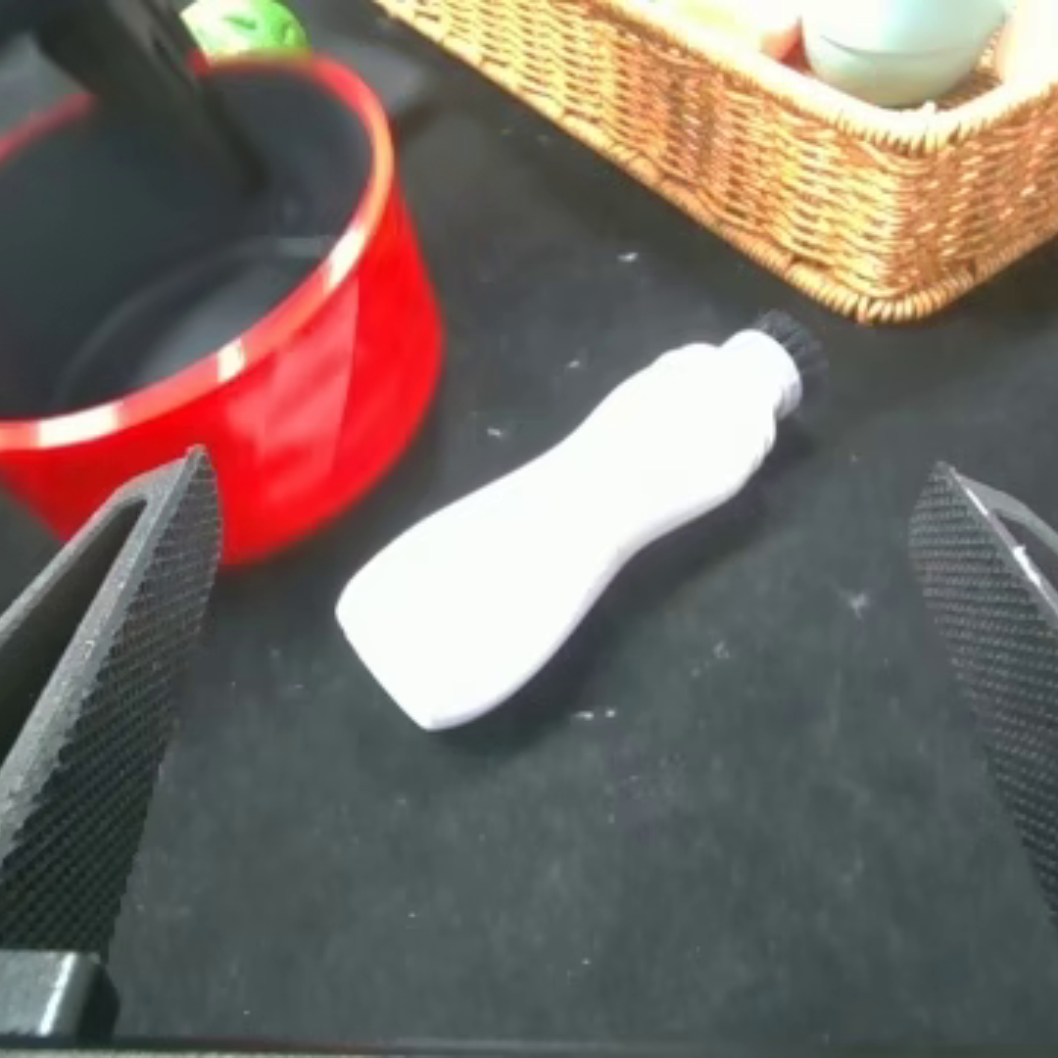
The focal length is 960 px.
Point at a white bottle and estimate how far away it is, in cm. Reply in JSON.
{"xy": [462, 603], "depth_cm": 22.9}
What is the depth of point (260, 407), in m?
0.243
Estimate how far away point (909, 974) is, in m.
0.191
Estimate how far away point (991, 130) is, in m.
0.256
